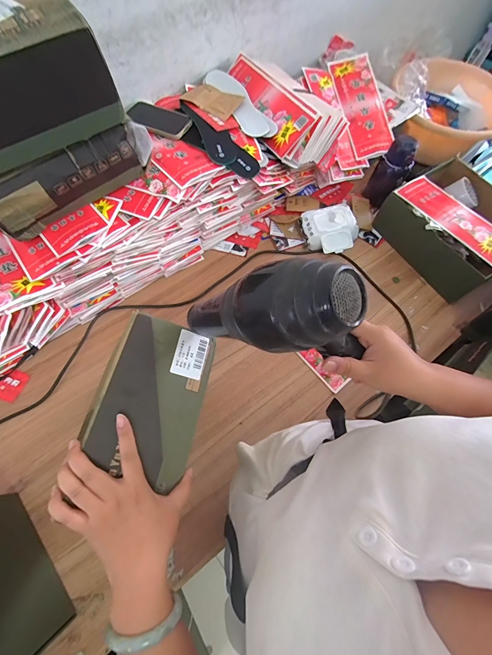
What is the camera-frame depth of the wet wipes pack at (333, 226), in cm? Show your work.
Opposite edges: (302, 228), (358, 228)
True size across the line of sight: about 15.9 cm
Size in the image = 358 - 302 = 56 px
Focal length: about 300 px
Depth = focal length * true size / size in the image = 300 * 15.9 / 56 = 85.2 cm
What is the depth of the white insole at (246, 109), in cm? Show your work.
Opposite edges: (212, 70), (265, 135)
True size across the line of sight: about 20.8 cm
Size in the image = sqrt((265 - 212)^2 + (135 - 70)^2) = 84 px
Depth = focal length * true size / size in the image = 300 * 20.8 / 84 = 74.3 cm
